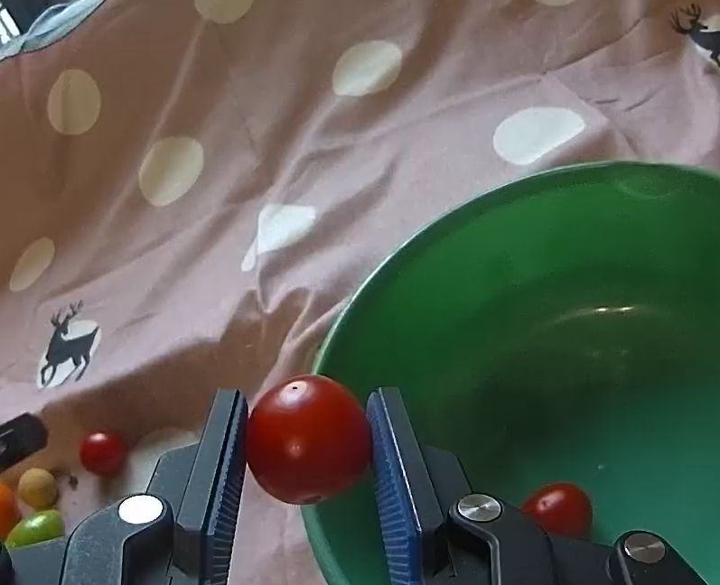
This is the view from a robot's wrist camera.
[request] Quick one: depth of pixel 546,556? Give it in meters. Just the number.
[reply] 0.070
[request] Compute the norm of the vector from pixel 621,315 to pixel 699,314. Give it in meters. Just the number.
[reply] 0.038
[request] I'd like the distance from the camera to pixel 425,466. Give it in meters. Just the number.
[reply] 0.093
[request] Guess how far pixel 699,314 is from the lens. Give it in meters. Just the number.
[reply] 0.220
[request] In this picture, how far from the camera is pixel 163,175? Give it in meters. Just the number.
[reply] 0.478
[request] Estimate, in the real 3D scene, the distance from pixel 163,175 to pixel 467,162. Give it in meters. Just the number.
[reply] 0.275
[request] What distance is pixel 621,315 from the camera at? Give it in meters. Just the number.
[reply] 0.240
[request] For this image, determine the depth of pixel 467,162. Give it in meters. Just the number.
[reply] 0.373
